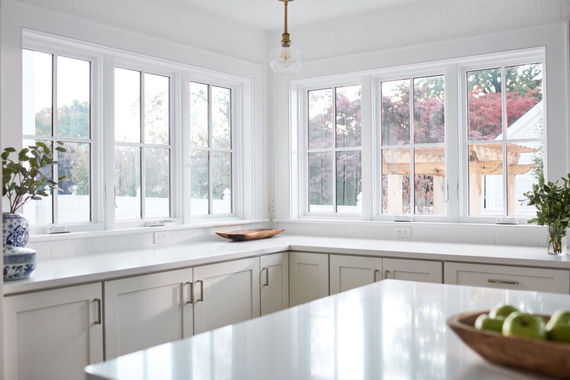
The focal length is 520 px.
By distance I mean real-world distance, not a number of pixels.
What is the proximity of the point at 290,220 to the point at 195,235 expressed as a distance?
0.93m

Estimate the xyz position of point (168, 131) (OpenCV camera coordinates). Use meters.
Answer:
(-0.90, -0.45, 4.02)

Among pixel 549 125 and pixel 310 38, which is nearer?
pixel 549 125

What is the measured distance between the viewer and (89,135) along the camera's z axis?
3.45 meters

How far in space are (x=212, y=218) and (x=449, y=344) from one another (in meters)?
3.28

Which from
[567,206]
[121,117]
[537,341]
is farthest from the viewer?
[121,117]

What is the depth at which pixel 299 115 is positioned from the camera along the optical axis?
4.73 m

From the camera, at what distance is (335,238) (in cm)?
421

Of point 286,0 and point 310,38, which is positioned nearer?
point 286,0

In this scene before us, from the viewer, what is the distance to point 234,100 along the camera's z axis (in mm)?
4613

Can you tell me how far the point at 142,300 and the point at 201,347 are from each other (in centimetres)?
165

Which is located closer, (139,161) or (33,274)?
(33,274)

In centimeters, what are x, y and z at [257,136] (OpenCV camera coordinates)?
(-24, -48, 464)

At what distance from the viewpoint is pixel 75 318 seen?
98.0 inches

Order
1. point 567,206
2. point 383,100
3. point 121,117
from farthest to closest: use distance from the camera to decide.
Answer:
point 383,100 → point 121,117 → point 567,206

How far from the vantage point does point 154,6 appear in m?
3.74

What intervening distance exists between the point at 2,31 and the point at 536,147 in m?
3.48

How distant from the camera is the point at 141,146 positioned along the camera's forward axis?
378cm

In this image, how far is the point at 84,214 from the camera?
135 inches

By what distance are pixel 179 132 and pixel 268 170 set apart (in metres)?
1.00

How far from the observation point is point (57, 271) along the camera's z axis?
2604 mm

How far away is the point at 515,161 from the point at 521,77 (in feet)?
1.97

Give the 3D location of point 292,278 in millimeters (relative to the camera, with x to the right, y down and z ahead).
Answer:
(54, 636, 3779)
